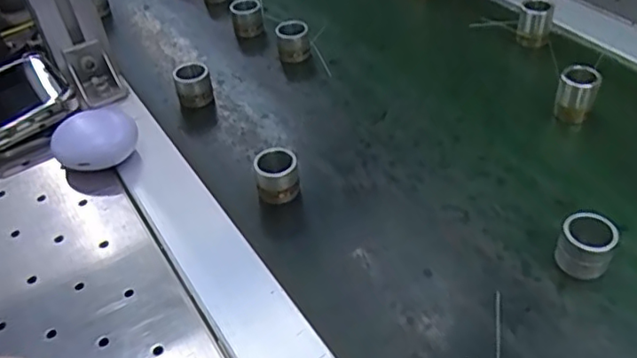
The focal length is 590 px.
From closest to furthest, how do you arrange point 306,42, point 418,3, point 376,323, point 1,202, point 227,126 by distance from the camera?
1. point 376,323
2. point 1,202
3. point 227,126
4. point 306,42
5. point 418,3

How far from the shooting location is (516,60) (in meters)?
0.455

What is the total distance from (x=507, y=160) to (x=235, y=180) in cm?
17.1

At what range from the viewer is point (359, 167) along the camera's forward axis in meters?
0.365

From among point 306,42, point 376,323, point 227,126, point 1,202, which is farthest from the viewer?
point 306,42

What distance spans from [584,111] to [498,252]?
0.418 ft

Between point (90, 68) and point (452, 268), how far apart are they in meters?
0.295

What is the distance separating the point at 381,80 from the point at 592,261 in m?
0.198

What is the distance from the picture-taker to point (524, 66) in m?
0.453

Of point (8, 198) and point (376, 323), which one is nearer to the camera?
point (376, 323)

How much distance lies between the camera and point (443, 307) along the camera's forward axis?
0.958ft

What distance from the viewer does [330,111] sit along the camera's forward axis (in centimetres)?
41.2

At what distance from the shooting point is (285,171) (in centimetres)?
34.0

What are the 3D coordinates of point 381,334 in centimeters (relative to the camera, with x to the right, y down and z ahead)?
(3.0, 7.4, 28.2)

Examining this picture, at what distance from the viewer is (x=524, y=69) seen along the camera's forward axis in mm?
450

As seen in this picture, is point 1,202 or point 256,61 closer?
point 1,202

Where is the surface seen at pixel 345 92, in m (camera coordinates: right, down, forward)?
(0.019, -0.062, 0.423)

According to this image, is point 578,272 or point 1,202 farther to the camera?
point 1,202

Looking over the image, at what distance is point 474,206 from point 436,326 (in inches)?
3.37

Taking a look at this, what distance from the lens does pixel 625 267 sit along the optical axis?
0.298 meters

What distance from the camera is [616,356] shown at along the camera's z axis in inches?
10.43

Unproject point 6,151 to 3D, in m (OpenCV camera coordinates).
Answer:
(-0.210, -0.019, 0.396)

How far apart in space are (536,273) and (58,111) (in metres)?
0.320
